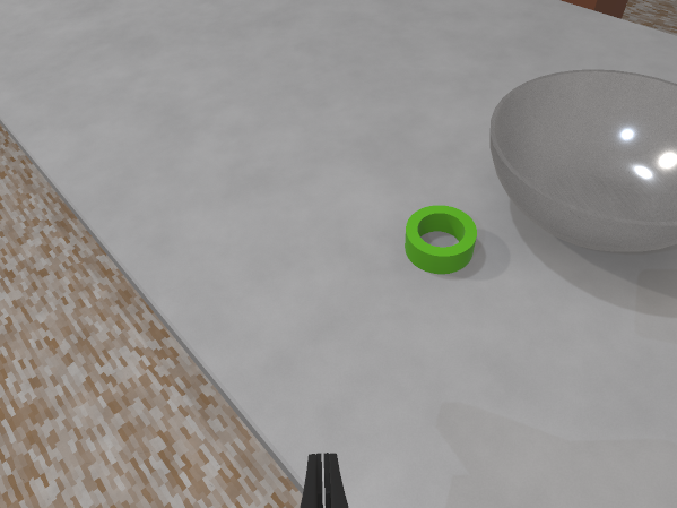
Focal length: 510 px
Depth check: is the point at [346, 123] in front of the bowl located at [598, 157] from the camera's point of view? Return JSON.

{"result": false}

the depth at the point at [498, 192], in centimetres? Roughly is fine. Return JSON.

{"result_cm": 40}

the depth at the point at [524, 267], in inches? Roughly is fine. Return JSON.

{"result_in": 14}

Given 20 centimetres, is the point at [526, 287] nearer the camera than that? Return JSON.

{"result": false}

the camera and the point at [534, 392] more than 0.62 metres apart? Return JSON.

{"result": false}

